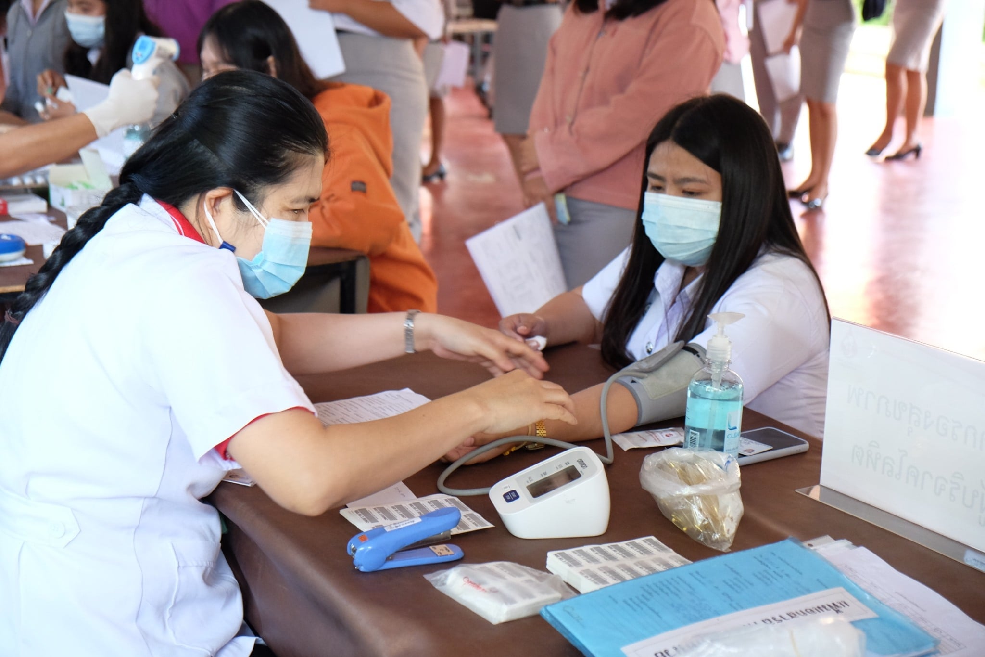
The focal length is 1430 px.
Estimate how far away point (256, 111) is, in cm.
178.7
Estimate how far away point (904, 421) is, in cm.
174.8
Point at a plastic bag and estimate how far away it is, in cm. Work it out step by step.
Pixel: (499, 589)
Endpoints: (424, 577), (572, 595)
Apparent size = sqrt((572 - 424)^2 + (595 - 577)^2) = 149 px
Physical size ≈ 16.6 cm
Distance = focal length * physical size / apparent size = 1430 * 16.6 / 149 = 159.3 cm
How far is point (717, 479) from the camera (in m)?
1.739
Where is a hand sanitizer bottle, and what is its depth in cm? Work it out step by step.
Pixel: (715, 396)
Endpoints: (710, 448), (723, 312)
Apparent size = sqrt((723 - 710)^2 + (448 - 312)^2) = 137 px
Physical size ≈ 17.6 cm
Distance = focal length * physical size / apparent size = 1430 * 17.6 / 137 = 183.7 cm
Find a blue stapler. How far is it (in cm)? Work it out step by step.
Pixel: (407, 543)
Endpoints: (353, 556), (460, 519)
Apparent size = sqrt((460 - 353)^2 + (556 - 519)^2) = 113 px
Physical size ≈ 13.2 cm
Distance = focal length * physical size / apparent size = 1430 * 13.2 / 113 = 167.0 cm
